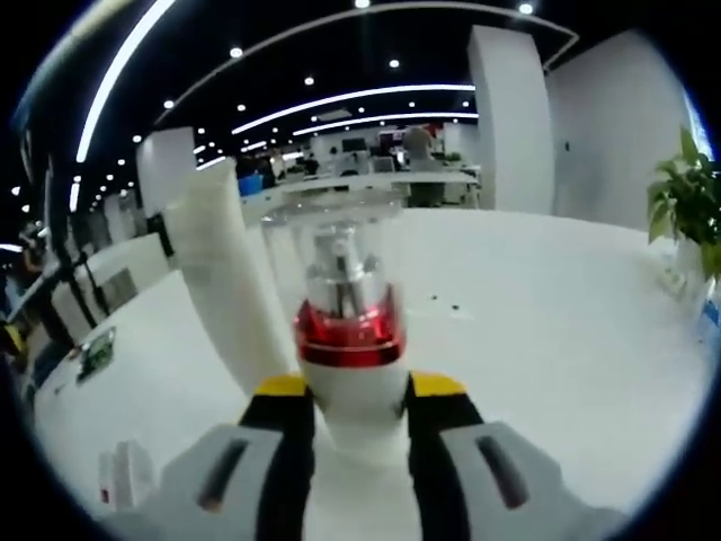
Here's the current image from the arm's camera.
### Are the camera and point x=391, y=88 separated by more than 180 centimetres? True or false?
true

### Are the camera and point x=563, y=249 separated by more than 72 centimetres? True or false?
false

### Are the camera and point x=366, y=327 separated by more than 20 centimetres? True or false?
false

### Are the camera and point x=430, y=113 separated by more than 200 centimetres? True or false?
true

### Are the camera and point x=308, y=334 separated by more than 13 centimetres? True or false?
false

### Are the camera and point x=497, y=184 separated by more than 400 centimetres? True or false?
false

